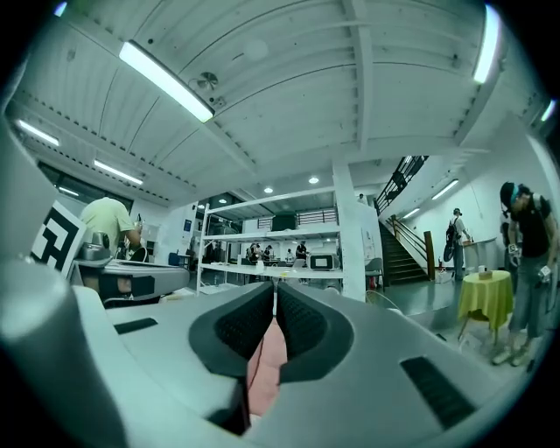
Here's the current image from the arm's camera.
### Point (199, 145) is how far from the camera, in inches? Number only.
69.3

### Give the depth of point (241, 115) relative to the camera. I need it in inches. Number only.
54.1

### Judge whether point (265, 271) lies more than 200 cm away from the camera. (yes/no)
no

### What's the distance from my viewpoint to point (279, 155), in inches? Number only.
82.8

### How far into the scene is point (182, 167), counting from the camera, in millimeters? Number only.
2229

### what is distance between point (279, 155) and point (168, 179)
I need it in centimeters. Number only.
259.5

